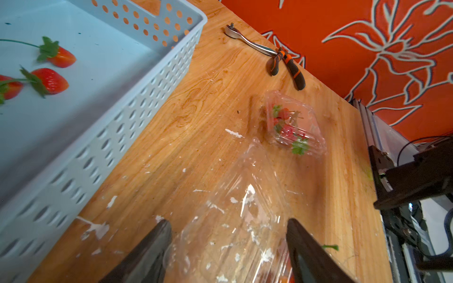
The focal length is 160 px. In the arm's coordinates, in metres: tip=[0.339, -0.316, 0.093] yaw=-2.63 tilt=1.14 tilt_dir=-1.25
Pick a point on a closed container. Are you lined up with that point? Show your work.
Closed container: at (291, 124)
Where the gripper would land if it went straight down: (199, 239)
Error right in the image ~ 0.114 m
Error up in the image ~ 0.136 m
Image right, in the arm's axes = (cos(yaw), sin(yaw)) = (cos(-2.63), sin(-2.63)) = (-0.872, -0.490)
Image up, in the arm's axes = (-sin(yaw), cos(yaw)) = (0.490, -0.872)
Move = error right * image right + error up * image up = 0.114 * (-0.872, -0.490) + 0.136 * (0.490, -0.872) = (-0.033, -0.174) m
Goal = tip + move = (0.339, -0.316) + (-0.033, -0.174) = (0.306, -0.490) m
Length of the move = sqrt((-0.033)**2 + (-0.174)**2) = 0.177 m
Lined up (within 0.02 m)? 0.177 >= 0.02, so no
